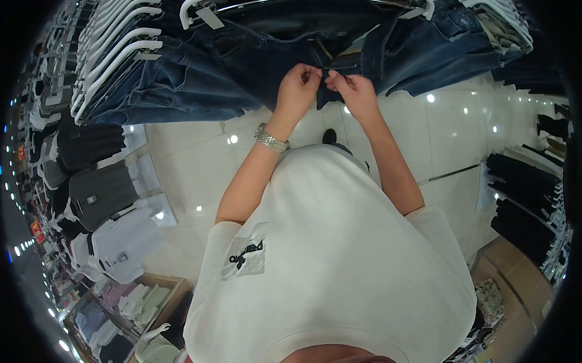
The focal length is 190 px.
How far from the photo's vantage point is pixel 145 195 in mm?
1753

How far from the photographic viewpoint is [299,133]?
1.530 m

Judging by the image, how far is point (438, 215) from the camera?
302 mm

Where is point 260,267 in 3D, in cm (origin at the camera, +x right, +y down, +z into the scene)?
(-3.8, 10.7, 21.8)

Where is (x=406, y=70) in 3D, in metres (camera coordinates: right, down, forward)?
(0.417, -0.400, 0.501)

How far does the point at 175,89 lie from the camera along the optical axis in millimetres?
354

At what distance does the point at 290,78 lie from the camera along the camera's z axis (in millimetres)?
315

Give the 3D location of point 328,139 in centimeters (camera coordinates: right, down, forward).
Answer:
(28.9, -32.7, 143.4)

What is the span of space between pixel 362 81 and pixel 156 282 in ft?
10.465

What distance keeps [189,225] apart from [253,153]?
1837 mm

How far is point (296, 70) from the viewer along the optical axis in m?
0.318

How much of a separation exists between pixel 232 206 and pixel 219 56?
0.976ft

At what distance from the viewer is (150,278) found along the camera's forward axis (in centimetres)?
187.7

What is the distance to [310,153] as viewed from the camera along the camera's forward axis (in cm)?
39.5

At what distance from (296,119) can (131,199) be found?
1.766 m

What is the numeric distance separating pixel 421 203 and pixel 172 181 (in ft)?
6.679

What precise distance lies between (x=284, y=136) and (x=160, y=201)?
6.671ft

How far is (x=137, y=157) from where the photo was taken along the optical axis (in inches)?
62.53
